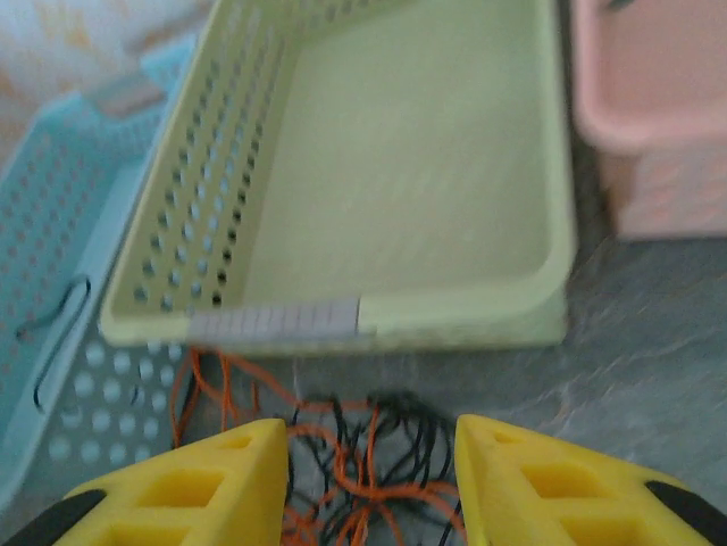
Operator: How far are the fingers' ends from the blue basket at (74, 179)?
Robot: 43.4 centimeters
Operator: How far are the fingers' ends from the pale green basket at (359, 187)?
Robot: 20.4 centimeters
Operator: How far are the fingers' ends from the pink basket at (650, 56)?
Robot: 23.6 centimeters
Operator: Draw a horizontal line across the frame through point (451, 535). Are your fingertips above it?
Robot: yes
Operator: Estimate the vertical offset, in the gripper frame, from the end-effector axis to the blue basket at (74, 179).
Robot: down by 3.1 centimeters
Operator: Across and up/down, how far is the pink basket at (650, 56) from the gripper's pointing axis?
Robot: right by 14.1 centimeters and up by 7.2 centimeters
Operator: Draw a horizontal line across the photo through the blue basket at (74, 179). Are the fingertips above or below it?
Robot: below
